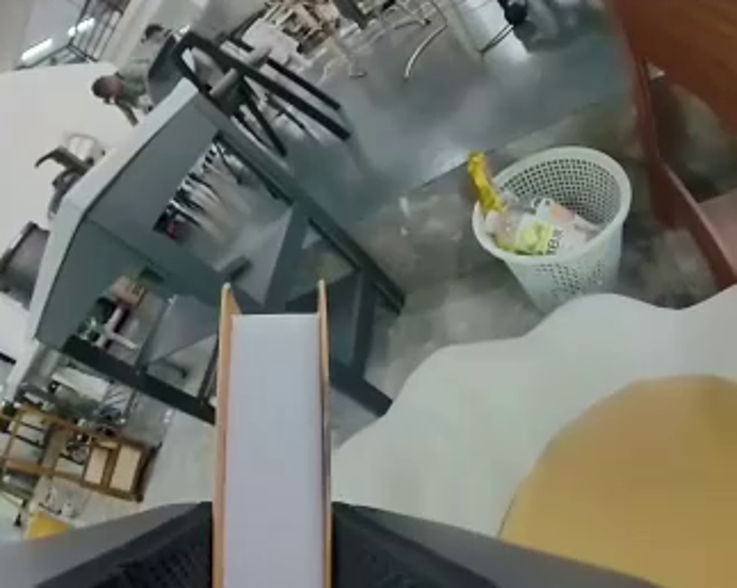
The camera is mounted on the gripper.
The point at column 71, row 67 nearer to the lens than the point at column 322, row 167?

no

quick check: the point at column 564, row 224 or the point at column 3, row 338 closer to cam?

Going with the point at column 564, row 224.

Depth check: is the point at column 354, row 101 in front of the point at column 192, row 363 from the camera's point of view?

yes

